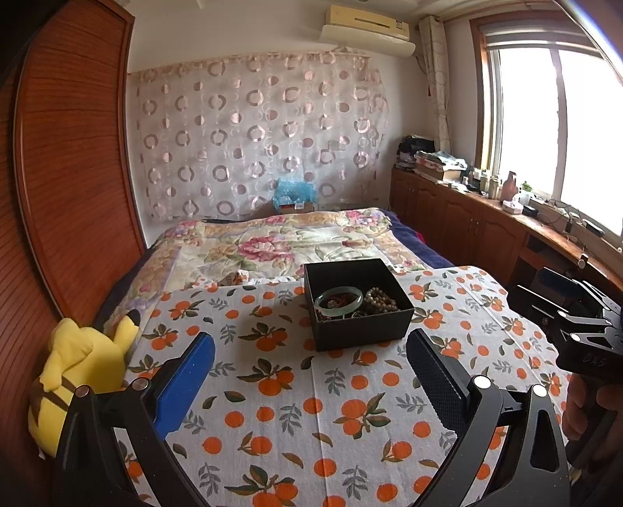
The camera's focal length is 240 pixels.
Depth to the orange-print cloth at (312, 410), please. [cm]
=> 22.6 centimeters
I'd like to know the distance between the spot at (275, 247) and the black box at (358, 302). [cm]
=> 90.3 centimeters
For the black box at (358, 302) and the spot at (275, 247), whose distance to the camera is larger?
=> the spot at (275, 247)
